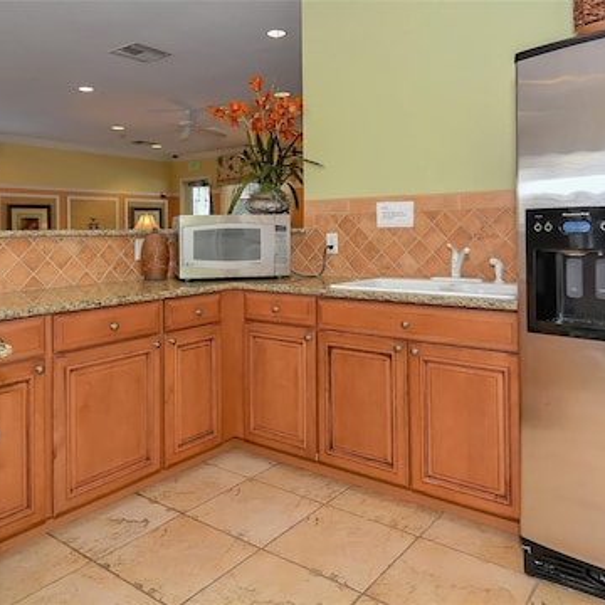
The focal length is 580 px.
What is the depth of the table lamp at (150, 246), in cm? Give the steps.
Edges: (148, 212), (157, 280)
True span ≈ 33.3 cm
Span in pixels = √((157 - 148)² + (280 - 212)²) = 69 px
Distance = focal length · true span / span in pixels = 580 · 33.3 / 69 = 279.9 cm
